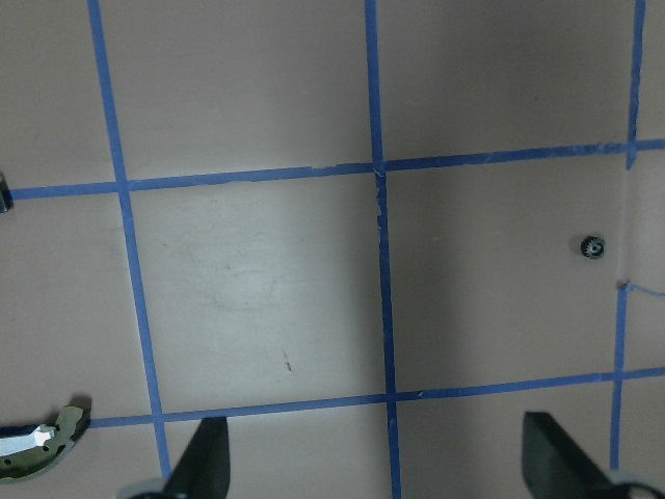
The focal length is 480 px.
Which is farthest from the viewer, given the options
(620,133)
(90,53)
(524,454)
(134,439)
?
(134,439)

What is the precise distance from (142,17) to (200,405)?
0.37m

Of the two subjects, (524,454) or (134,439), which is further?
(134,439)

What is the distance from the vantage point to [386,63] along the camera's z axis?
1.419 ft

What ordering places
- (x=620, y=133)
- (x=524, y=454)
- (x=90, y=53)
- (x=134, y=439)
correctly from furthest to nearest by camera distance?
(x=134, y=439) → (x=620, y=133) → (x=90, y=53) → (x=524, y=454)

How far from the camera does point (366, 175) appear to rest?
1.485ft

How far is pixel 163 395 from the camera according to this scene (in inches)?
19.35

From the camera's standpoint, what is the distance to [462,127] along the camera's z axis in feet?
1.47

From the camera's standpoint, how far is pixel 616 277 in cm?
48.3

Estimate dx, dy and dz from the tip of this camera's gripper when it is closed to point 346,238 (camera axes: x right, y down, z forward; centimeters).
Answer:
(-0.3, -6.8, 30.4)

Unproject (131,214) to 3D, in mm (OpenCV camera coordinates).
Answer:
(-193, -32, 452)

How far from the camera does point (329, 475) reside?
518 millimetres

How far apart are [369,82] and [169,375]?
34.7 cm

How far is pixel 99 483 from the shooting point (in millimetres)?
511

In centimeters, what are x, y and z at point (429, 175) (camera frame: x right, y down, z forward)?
(8.8, -6.9, 45.5)

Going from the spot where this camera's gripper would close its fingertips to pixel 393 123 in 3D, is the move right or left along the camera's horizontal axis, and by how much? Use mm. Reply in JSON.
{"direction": "right", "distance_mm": 40}

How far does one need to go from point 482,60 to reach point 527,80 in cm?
4.6

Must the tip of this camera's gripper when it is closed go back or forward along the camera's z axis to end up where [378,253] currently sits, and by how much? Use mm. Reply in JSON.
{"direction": "forward", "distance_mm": 308}

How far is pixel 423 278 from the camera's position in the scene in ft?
1.56

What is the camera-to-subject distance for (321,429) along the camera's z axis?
1.660 ft

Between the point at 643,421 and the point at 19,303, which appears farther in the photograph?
the point at 643,421

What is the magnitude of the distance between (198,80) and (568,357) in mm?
455

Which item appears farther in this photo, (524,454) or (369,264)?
(369,264)

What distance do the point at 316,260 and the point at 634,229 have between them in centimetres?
31.5

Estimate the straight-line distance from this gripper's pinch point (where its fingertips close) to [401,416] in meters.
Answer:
0.37

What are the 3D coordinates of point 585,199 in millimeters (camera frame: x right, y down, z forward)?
(241, -48, 465)

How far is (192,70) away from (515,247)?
0.35 m
